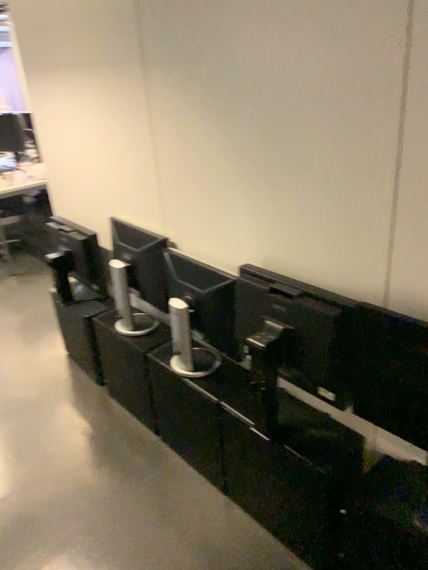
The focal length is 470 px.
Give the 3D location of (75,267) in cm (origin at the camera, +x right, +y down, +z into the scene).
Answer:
(-71, -6, 246)

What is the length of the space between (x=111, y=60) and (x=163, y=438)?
163cm

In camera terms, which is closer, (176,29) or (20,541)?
(176,29)

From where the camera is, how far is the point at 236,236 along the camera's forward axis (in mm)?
1646

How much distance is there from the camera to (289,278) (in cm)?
149

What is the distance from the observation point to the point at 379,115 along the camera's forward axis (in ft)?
3.63

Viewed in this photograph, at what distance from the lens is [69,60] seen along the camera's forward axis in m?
2.10

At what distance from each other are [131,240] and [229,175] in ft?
2.25

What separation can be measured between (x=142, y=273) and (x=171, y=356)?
0.38m

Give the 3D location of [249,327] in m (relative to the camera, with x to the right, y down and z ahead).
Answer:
(0.12, 0.16, 1.52)

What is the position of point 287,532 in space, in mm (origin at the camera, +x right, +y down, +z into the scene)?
(252, 857, 1603)

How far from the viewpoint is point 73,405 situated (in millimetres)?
2443

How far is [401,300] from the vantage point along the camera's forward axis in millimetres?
1228

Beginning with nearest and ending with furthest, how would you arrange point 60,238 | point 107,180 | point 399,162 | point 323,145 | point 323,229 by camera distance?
point 399,162, point 323,145, point 323,229, point 107,180, point 60,238

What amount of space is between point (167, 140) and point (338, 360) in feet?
3.30

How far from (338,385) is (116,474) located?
44.3 inches

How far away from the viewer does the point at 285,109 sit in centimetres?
131

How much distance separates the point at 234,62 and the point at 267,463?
1.28 meters

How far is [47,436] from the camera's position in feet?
7.38

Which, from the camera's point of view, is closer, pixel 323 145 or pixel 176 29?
pixel 323 145

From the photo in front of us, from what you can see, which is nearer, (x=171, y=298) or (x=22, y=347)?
(x=171, y=298)

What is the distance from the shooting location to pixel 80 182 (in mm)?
2426

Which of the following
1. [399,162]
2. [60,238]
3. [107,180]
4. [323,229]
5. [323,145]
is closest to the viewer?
[399,162]
